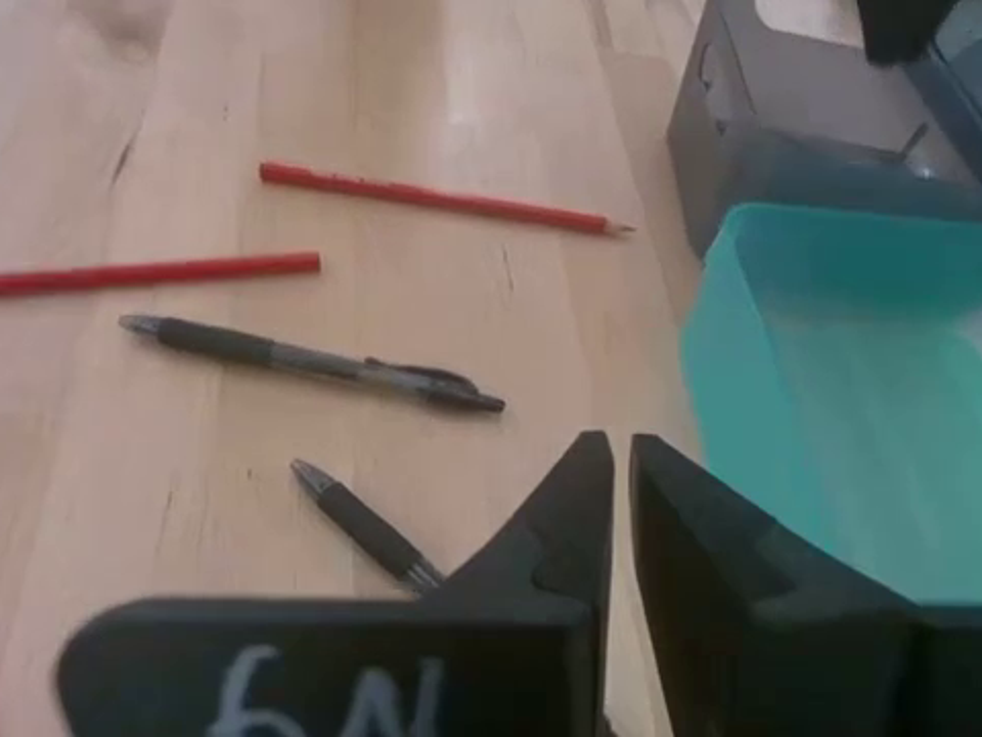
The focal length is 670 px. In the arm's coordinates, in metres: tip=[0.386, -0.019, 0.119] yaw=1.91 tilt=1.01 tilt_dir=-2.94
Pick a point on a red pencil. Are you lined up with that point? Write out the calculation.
Red pencil: pixel (275, 172)
Where the gripper would land if lowered vertically: (490, 660)
Offset right in the image ≈ -0.110 m
Offset up in the image ≈ 0.195 m
Image right, in the arm's axes = (cos(yaw), sin(yaw)) = (cos(1.91), sin(1.91)) = (-0.333, 0.943)
Image up, in the arm's axes = (-sin(yaw), cos(yaw)) = (-0.943, -0.333)
Move = offset right × image right + offset up × image up = -0.110 × (-0.333, 0.943) + 0.195 × (-0.943, -0.333) = (-0.147, -0.169) m
Goal = tip + move = (0.386, -0.019) + (-0.147, -0.169) = (0.239, -0.188) m
Length of the move = √((-0.147)² + (-0.169)²) = 0.224 m
Lined up (within 0.02 m)? 0.224 ≥ 0.02, so no
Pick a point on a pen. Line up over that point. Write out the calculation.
Pen: pixel (434, 385)
Where the gripper would land if lowered vertically: (490, 660)
Offset right in the image ≈ -0.027 m
Offset up in the image ≈ 0.094 m
Image right, in the arm's axes = (cos(yaw), sin(yaw)) = (cos(1.91), sin(1.91)) = (-0.333, 0.943)
Image up, in the arm's axes = (-sin(yaw), cos(yaw)) = (-0.943, -0.333)
Move = offset right × image right + offset up × image up = -0.027 × (-0.333, 0.943) + 0.094 × (-0.943, -0.333) = (-0.080, -0.057) m
Goal = tip + move = (0.386, -0.019) + (-0.080, -0.057) = (0.306, -0.076) m
Length of the move = √((-0.080)² + (-0.057)²) = 0.098 m
Lined up before the move (within 0.02 m)? 0.098 ≥ 0.02, so no
